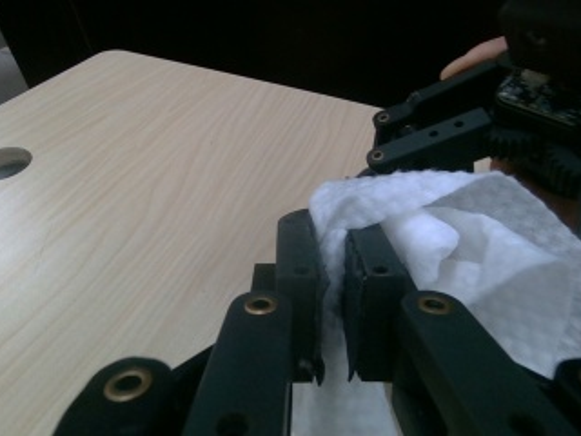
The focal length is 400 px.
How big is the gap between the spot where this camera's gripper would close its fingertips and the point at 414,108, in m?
0.089

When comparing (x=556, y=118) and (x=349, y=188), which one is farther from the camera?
(x=556, y=118)

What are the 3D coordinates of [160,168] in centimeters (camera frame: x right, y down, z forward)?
(-11.7, -4.5, 35.4)

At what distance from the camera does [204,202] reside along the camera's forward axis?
0.326 meters

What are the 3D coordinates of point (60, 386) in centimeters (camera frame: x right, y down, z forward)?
(-12.7, 9.3, 21.6)

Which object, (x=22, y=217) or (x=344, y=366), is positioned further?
(x=22, y=217)

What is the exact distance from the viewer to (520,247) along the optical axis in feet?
0.308

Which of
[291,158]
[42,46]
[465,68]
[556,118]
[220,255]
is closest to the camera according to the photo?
[556,118]

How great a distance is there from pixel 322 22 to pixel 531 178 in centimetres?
69.9

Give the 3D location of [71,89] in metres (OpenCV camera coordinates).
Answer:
(-0.249, -0.146, 0.444)

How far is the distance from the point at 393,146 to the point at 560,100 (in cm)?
5.9

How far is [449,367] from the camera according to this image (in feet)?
0.181

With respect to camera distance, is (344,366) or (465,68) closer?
(344,366)

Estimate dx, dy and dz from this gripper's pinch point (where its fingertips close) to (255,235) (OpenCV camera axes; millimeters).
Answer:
(-36, 6, 190)

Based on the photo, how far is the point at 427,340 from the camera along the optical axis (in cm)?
6.1

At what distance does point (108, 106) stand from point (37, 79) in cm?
103.9

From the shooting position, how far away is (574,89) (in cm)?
13.5

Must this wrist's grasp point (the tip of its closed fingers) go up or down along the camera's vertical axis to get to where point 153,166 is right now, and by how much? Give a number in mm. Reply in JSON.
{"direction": "up", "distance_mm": 54}

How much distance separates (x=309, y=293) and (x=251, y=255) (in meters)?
0.212

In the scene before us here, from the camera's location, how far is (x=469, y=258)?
99mm

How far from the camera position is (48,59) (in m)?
1.165

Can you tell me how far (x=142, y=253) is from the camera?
284 millimetres

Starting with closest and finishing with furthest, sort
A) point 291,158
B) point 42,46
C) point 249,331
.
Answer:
point 249,331
point 291,158
point 42,46

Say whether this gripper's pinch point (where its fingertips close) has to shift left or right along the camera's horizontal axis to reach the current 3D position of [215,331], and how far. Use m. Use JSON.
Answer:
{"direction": "left", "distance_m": 0.056}

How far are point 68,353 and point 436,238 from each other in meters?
0.225

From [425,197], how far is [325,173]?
0.849ft

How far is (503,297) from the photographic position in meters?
0.093
